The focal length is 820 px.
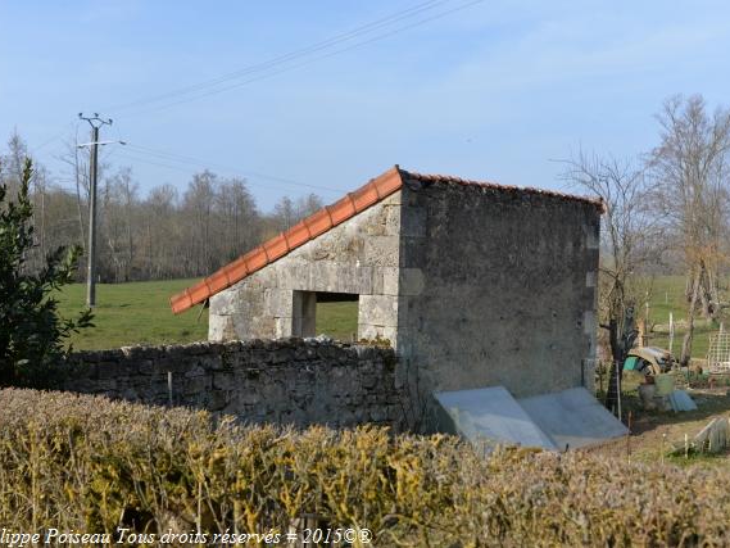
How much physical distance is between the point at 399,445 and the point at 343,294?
6.78 meters

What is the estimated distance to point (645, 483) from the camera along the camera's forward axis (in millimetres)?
3028

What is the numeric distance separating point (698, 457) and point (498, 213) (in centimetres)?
388

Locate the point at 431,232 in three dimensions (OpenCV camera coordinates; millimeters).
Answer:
(774, -476, 9450)

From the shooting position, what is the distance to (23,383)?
6345 mm

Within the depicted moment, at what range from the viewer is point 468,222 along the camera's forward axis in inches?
391

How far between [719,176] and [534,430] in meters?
37.5

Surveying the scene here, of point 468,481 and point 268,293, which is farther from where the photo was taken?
point 268,293

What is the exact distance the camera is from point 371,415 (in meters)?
8.91

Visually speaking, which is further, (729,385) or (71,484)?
(729,385)

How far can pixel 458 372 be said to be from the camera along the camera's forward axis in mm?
9828

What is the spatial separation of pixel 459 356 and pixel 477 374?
45cm

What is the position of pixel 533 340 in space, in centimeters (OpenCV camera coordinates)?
(230, 91, 1114)

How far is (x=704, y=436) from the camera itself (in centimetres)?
1030

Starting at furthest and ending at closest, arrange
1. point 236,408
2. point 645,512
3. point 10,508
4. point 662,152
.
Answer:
point 662,152 → point 236,408 → point 10,508 → point 645,512

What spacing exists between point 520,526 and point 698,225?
39989 mm

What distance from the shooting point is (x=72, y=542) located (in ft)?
13.8

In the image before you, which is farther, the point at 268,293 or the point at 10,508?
the point at 268,293

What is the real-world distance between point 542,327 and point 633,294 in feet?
32.2

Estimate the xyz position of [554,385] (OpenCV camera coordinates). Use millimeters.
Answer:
(2707, 1591, 11594)

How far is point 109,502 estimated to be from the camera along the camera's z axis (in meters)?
4.10

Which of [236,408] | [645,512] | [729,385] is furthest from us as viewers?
[729,385]

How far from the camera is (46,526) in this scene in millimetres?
4319
